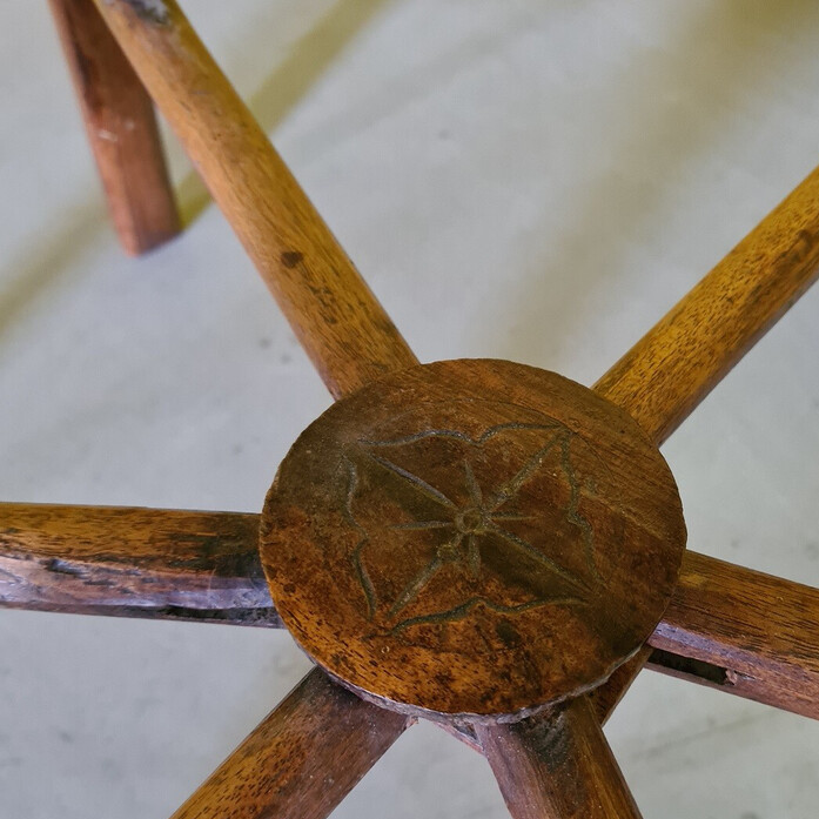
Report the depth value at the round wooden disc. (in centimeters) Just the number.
55.7
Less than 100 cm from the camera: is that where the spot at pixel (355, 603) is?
yes
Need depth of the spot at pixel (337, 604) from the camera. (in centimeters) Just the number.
54.3
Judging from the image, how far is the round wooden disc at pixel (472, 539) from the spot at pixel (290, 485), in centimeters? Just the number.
6.5
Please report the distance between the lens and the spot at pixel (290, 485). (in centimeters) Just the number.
57.0
